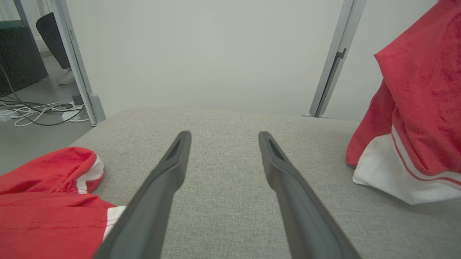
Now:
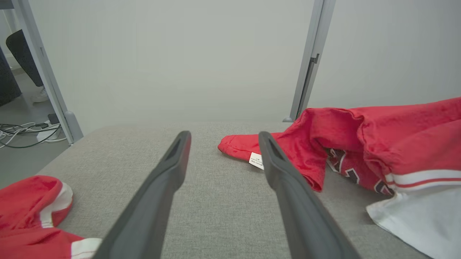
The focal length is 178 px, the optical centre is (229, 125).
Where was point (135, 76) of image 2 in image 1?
[159, 62]
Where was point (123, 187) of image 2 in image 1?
[150, 164]
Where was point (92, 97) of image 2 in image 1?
[116, 81]
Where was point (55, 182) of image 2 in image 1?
[90, 153]
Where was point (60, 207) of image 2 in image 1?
[93, 177]
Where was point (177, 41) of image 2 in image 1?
[201, 29]
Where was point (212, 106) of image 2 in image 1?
[231, 96]
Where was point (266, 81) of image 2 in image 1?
[288, 74]
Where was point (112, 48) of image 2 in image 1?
[138, 33]
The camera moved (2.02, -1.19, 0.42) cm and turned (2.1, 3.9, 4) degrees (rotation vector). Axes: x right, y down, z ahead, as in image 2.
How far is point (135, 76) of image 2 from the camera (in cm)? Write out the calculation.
Same point in image 1: (159, 62)
Lens distortion: small
Without the rotation = (159, 62) rotated by (-2.1, -3.9, -4) degrees = (141, 73)
Shift in x = 141 - 135 = 6 px, too small to triangulate
Estimated depth ≈ 67.9 cm
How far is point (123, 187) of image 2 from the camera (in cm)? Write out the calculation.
Same point in image 1: (150, 164)
Lens distortion: small
Without the rotation = (150, 164) rotated by (-2.1, -3.9, -4) degrees = (138, 178)
Shift in x = 138 - 123 = 15 px
Pixels from centre = 138 - 229 = -91 px
Depth = (focal length * move right - pixels from centre * move ahead) / shift = (178 * 2.02 - (-91) * 0.42) / 15 = (359.56 - (-38.22)) / 15 = 397.78 / 15 = 26.5 cm
